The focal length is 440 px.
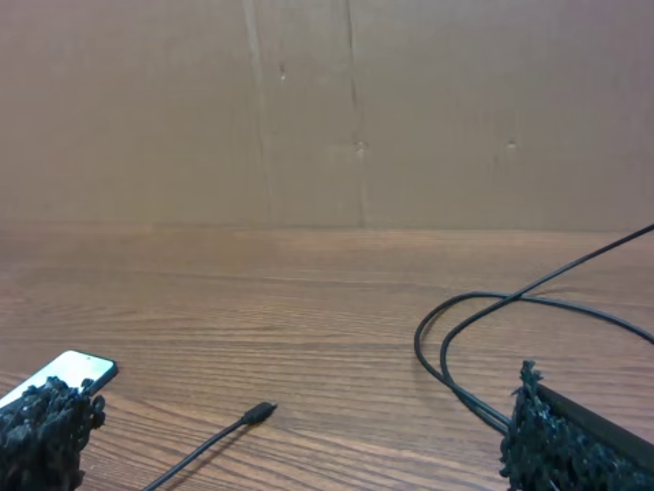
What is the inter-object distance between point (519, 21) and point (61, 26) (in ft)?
2.20

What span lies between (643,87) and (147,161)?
695 millimetres

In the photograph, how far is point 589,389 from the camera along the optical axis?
1.120ft

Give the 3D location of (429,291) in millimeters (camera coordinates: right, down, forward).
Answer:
(110, 49, 485)

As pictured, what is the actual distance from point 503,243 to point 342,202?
228mm

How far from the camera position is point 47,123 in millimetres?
769

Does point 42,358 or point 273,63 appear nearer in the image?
point 42,358

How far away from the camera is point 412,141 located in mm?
595

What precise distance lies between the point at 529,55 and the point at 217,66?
0.41 metres

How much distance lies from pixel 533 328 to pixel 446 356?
3.59 inches

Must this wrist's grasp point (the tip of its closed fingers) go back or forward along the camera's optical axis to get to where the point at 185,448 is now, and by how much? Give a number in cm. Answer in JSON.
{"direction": "forward", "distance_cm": 23.1}

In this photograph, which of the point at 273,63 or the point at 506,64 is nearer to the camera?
the point at 506,64

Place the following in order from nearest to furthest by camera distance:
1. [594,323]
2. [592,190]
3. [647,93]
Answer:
[594,323] → [647,93] → [592,190]

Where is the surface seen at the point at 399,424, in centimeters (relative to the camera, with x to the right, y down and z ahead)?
(5.3, 13.2, 32.8)

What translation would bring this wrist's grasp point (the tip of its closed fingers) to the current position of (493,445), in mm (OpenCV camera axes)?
(118, 101, 210)

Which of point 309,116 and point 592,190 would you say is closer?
point 592,190

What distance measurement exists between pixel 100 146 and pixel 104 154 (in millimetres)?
15

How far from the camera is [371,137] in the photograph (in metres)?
0.61

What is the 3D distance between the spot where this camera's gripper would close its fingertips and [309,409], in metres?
0.27

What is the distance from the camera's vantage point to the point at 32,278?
63.0 centimetres

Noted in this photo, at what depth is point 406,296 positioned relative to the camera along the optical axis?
0.48 metres

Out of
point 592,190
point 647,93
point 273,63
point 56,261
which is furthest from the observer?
point 56,261

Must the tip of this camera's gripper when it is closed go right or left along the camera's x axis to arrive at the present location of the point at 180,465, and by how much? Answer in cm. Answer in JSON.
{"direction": "left", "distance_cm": 9.8}

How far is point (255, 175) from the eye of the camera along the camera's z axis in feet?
2.25

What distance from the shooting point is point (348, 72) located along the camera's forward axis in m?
0.58

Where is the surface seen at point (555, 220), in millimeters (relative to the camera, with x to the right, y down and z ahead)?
(293, -32, 583)

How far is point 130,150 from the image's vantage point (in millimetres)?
739
